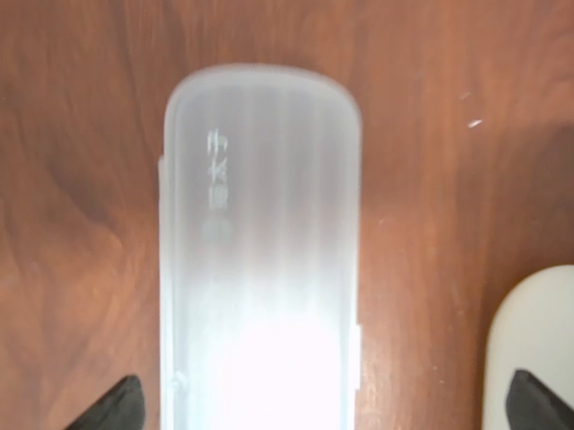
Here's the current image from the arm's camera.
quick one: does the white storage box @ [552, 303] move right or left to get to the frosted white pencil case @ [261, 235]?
left
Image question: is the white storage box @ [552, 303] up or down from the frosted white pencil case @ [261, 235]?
down
